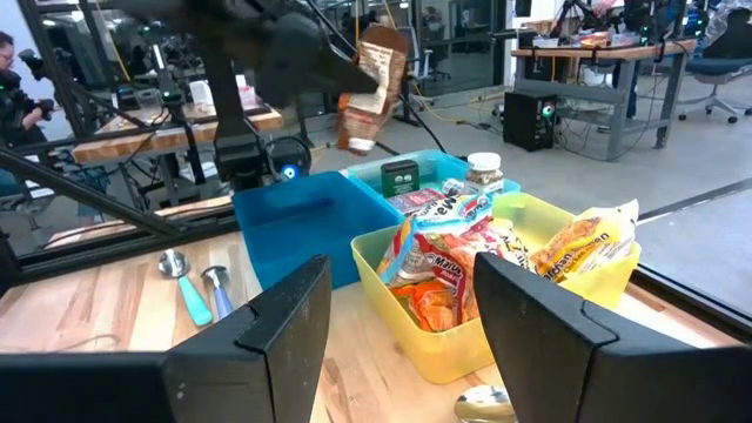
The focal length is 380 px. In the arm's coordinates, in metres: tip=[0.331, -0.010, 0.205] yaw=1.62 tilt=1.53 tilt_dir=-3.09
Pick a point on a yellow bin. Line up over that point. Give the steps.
Yellow bin: pixel (450, 353)
Going straight down, the gripper lands: below the picture
Error right in the picture ~ 0.027 m
Error up in the picture ~ 0.150 m
Picture right, in the arm's axes = (cos(yaw), sin(yaw)) = (cos(1.62), sin(1.62)) = (-0.049, 0.999)
Picture up, in the arm's axes = (-sin(yaw), cos(yaw)) = (-0.999, -0.049)
Move = error right * picture right + error up * picture up = 0.027 * (-0.049, 0.999) + 0.150 * (-0.999, -0.049) = (-0.151, 0.020) m
New position = tip + move = (0.331, -0.010) + (-0.151, 0.020) = (0.180, 0.010) m
Length of the move = sqrt((-0.151)**2 + 0.020**2) = 0.152 m
Lined up before moving (within 0.02 m)? 0.152 >= 0.02, so no
